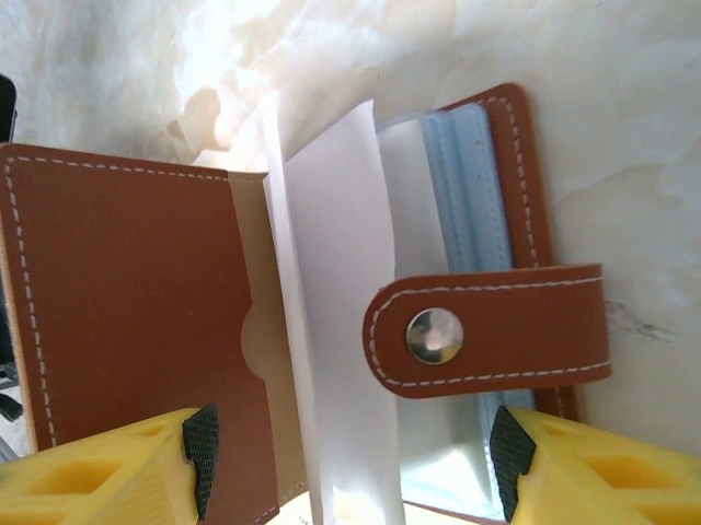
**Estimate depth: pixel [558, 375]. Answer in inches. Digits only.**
3.2

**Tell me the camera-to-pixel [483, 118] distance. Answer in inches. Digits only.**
3.7

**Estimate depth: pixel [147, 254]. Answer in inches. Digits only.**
3.9

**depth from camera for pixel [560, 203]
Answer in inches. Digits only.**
3.6

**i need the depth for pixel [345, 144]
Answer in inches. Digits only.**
3.9

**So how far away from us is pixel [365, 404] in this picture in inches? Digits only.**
4.2

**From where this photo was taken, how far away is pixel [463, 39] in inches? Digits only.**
4.0

